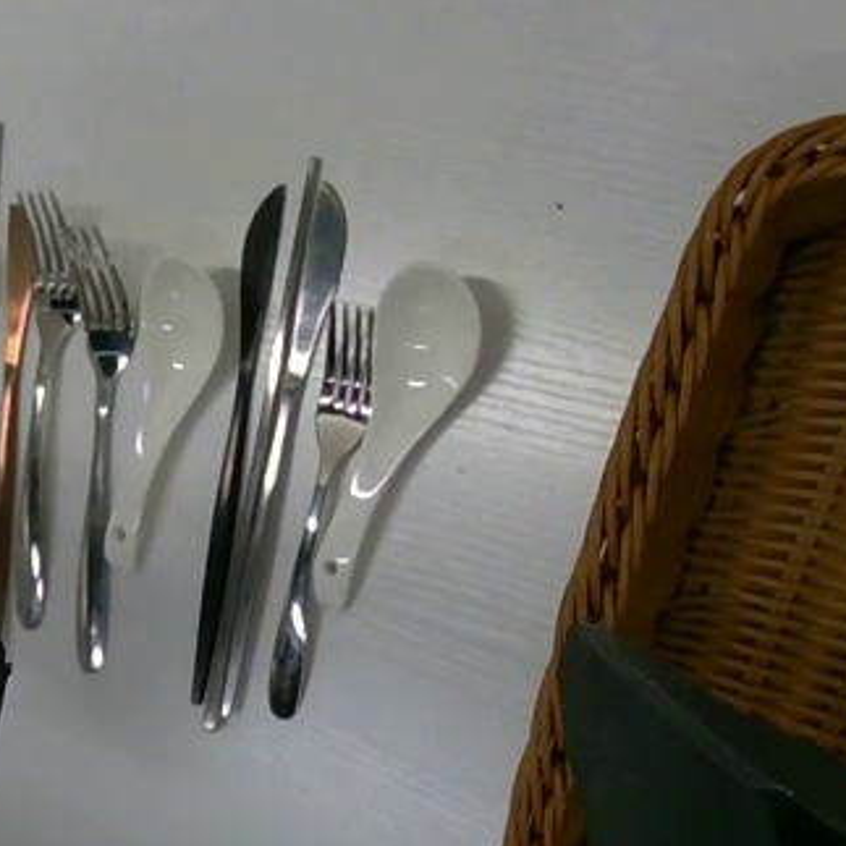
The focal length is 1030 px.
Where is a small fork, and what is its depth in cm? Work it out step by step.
Pixel: (349, 365)
Edges: (290, 717), (360, 306)
Size in the image = sqrt((360 - 290)**2 + (717 - 306)**2) = 417 px
Physical size ~ 16.3 cm
Distance from the camera = focal length * physical size / size in the image = 1030 * 16.3 / 417 = 40.3 cm
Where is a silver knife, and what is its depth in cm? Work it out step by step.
Pixel: (320, 239)
Edges: (226, 722), (330, 187)
Size in the image = sqrt((330 - 226)**2 + (722 - 187)**2) = 545 px
Physical size ~ 21.8 cm
Distance from the camera = focal length * physical size / size in the image = 1030 * 21.8 / 545 = 41.2 cm
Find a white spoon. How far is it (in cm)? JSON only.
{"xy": [425, 312], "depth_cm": 36.3}
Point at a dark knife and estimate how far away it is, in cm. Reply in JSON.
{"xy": [260, 242], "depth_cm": 41.0}
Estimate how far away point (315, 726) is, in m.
0.409
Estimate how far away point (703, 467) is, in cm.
31.6
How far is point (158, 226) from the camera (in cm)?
43.1
